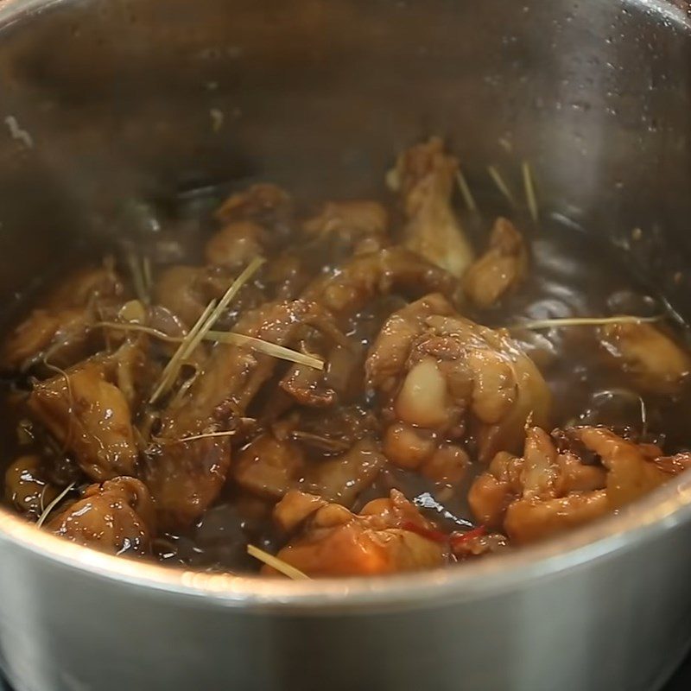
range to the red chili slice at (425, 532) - 42 centimeters.
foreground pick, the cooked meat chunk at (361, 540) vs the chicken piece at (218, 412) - The cooked meat chunk.
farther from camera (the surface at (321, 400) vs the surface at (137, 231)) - The surface at (137, 231).
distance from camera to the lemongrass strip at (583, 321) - 52 centimeters.
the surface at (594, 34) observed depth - 52 centimeters.
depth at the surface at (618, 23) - 51 centimeters.
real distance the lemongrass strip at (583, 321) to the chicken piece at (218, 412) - 13 centimeters.
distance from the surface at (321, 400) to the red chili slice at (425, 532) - 7 centimeters.
